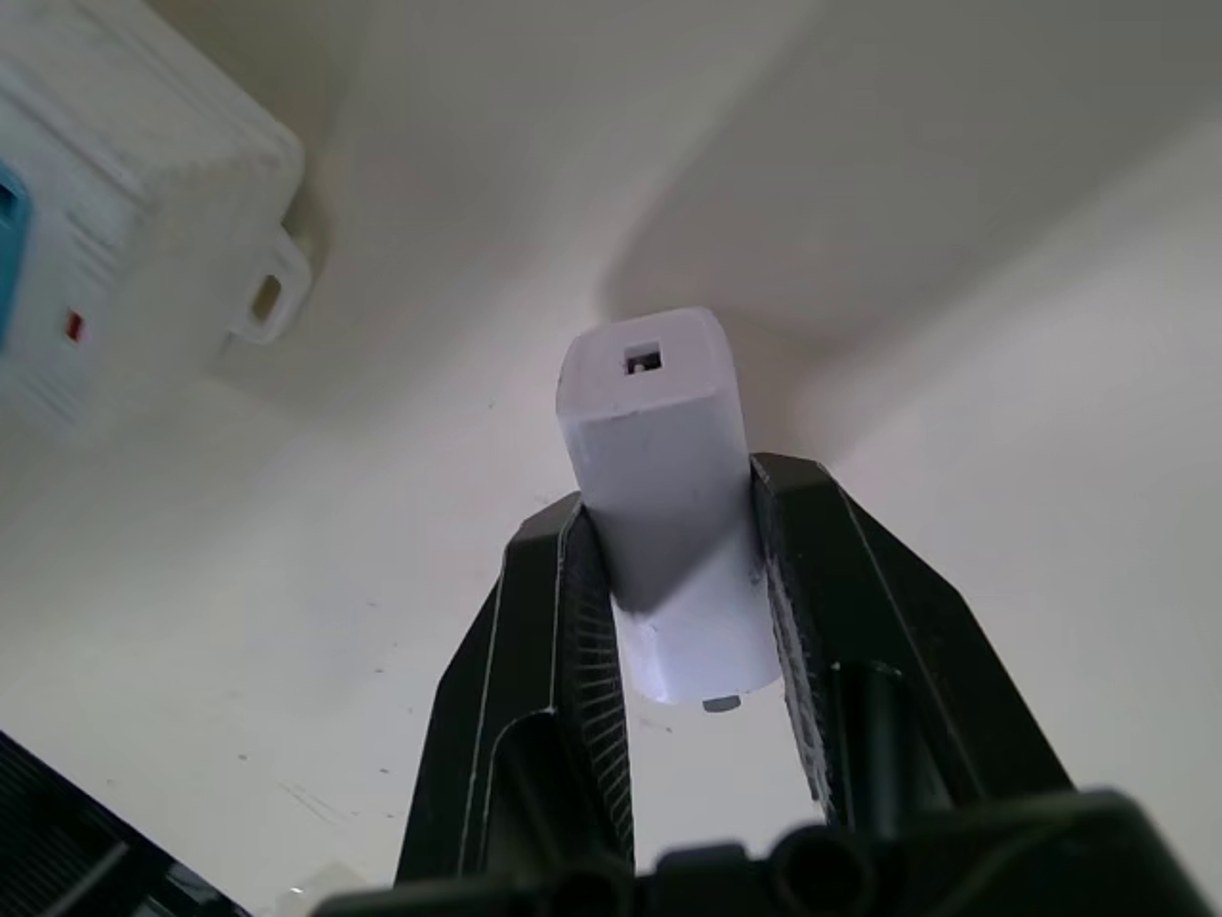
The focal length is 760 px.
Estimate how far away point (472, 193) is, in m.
0.107
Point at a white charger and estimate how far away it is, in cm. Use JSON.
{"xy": [653, 461], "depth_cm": 8.6}
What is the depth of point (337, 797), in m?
0.207
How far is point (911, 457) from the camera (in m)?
0.112
